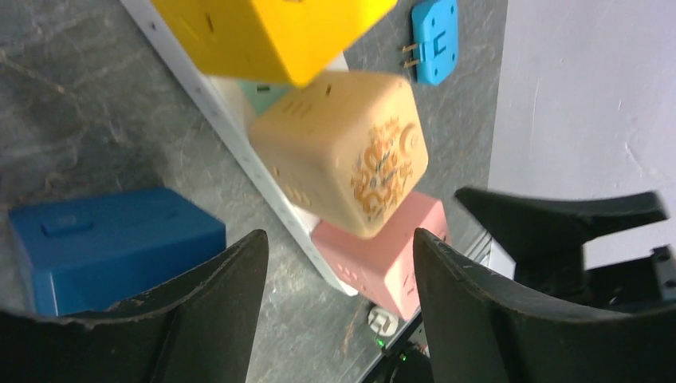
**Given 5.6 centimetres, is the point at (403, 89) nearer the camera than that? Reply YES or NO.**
NO

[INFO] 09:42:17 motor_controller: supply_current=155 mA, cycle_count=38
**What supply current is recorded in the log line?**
155 mA

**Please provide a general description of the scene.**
The photo shows several block-like objects with rounded edges, some of them resting on or against a long, pale strip on a grey, mottled surface. Dark gripper fingers reach in from the bottom edge, and a plain pale surface is visible on the right. A small item also lies near the top of the view.

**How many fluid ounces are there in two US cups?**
There are 16 US fluid ounces in two US cups.

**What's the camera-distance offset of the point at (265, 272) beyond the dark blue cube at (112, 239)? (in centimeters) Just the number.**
2.8

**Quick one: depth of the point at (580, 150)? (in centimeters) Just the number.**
46.6

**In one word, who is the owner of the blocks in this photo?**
Unknown

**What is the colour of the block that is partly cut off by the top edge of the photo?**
The block at the top edge is yellow.

